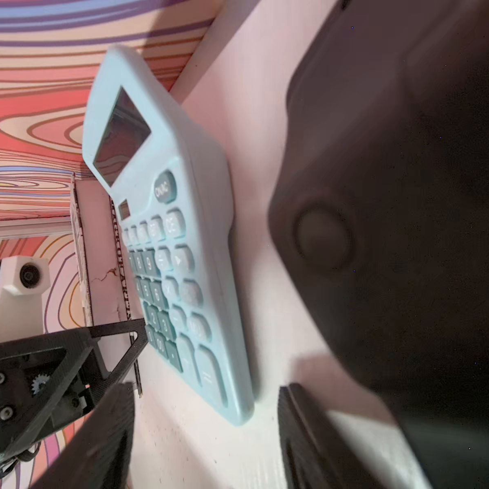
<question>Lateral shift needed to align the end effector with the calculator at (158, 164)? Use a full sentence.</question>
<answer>The side offset from the fingertips to the calculator at (158, 164) works out to 2.2cm left.</answer>
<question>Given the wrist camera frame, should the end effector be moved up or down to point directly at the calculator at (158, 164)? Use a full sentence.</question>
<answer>To face the calculator at (158, 164) head-on, the arm should shift in its camera frame up.</answer>
